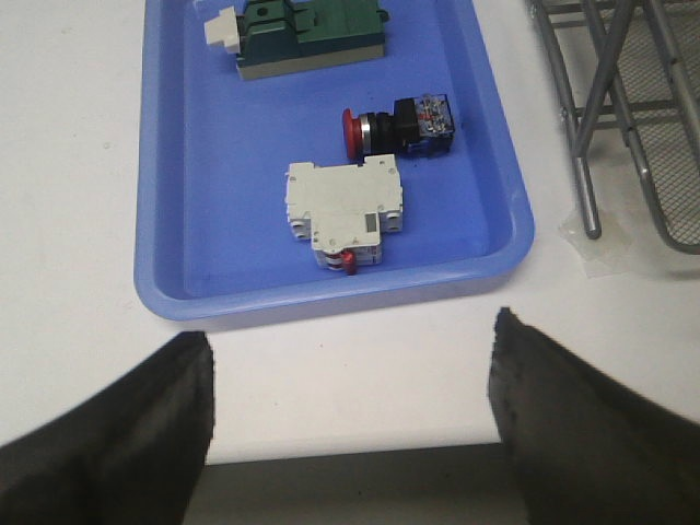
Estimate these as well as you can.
Who is nearer to the camera, pixel (338, 248) or pixel (8, 467)?

pixel (8, 467)

Pixel (551, 467) or pixel (301, 178), which one's closer?

pixel (551, 467)

i need the depth for pixel (661, 348)
(Unit: centimeters) Digits only.

33.6

Give me the range from the camera to pixel (170, 152). (Unit: centimeters) Digits only.

40.1

What's the depth to pixel (253, 365), in centimeters? Digits only.

35.0

Estimate the real-world distance between pixel (551, 467) and pixel (170, 152). (Unit: centimeters) Digits only.

36.6

